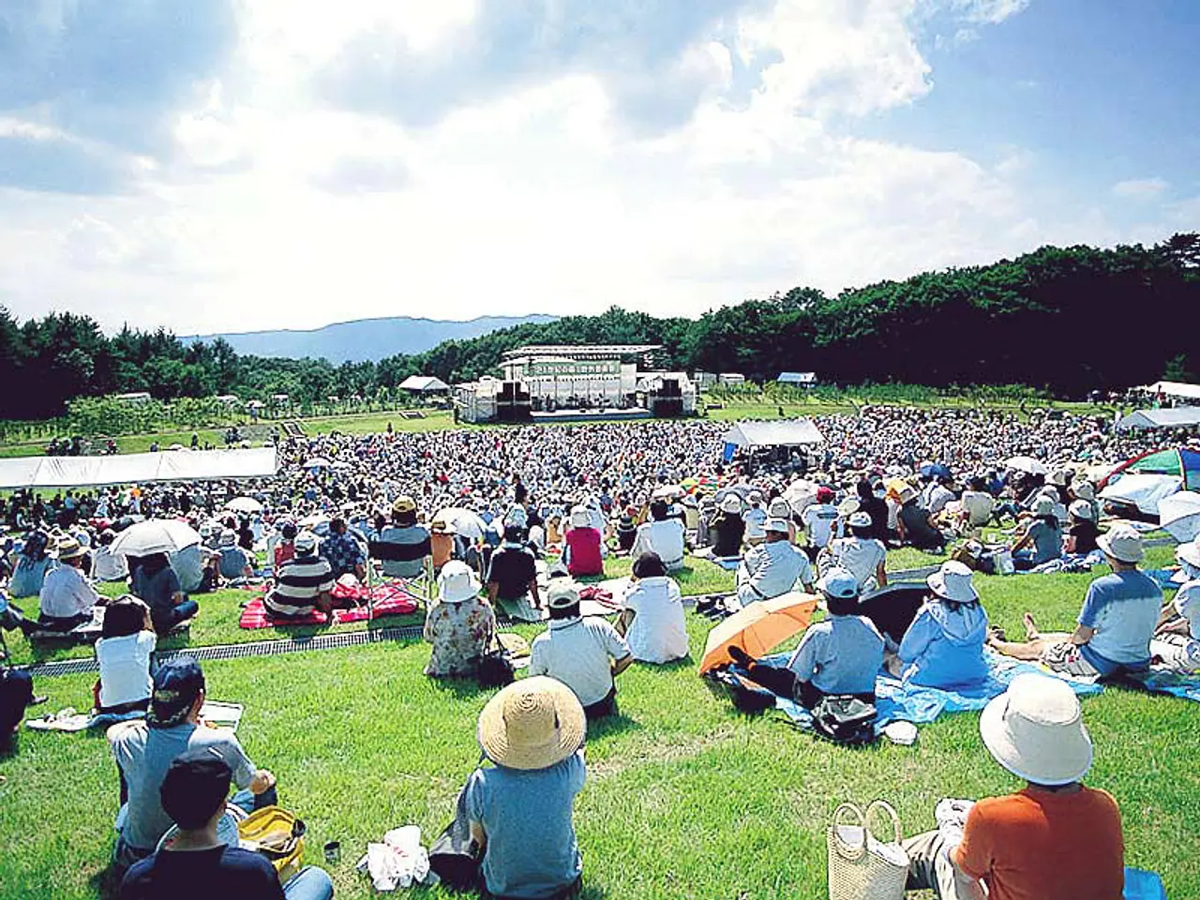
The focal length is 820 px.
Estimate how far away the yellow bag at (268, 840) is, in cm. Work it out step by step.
Edges: (242, 819), (299, 871)
Actual size ≈ 32.6 cm
Apparent size = sqrt((299 - 242)^2 + (871 - 819)^2) = 77 px
Distance = focal length * actual size / apparent size = 820 * 32.6 / 77 = 347.2 cm
